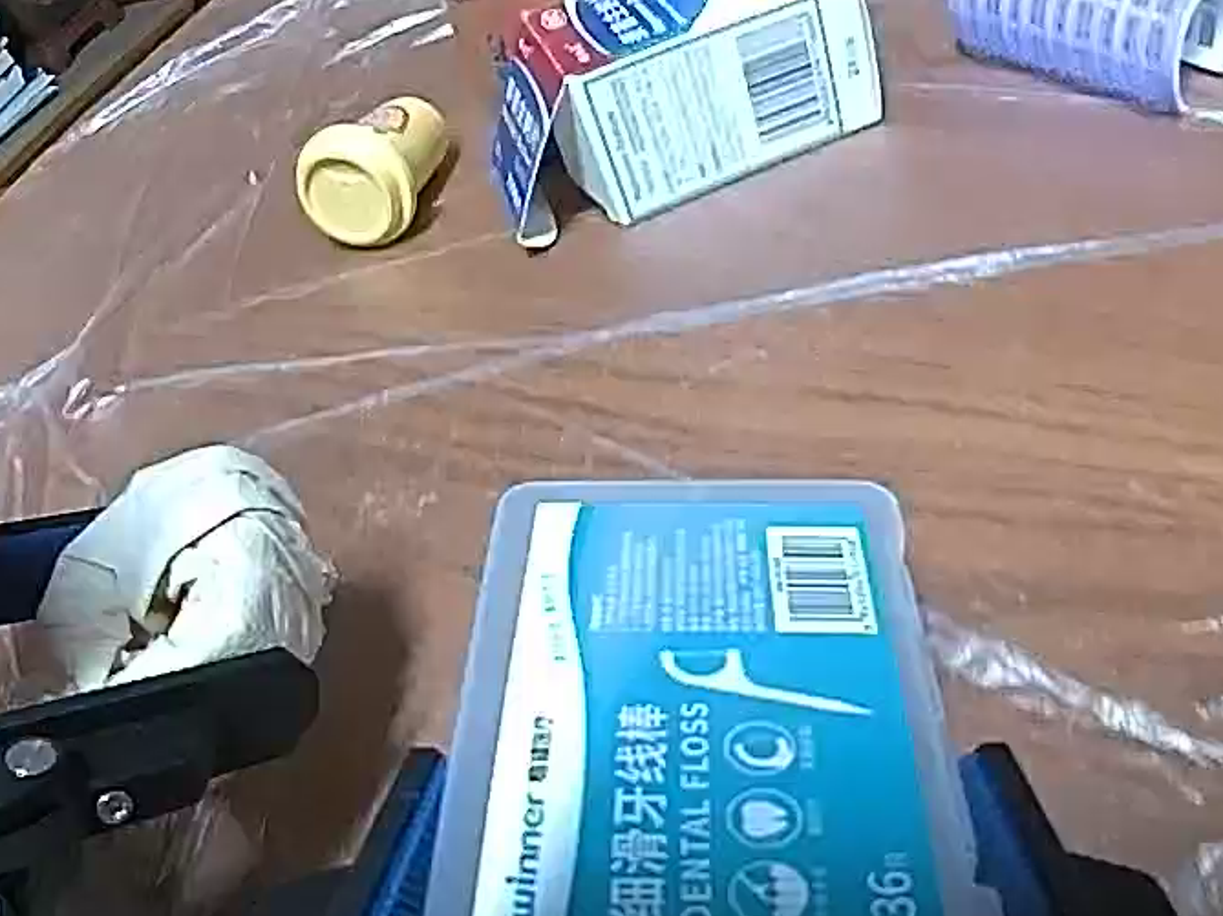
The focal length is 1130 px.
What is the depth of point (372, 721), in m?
0.204
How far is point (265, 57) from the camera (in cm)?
41.9
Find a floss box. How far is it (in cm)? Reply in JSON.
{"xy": [715, 739], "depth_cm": 11.3}
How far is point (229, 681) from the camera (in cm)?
14.8
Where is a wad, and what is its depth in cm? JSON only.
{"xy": [198, 562], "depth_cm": 16.2}
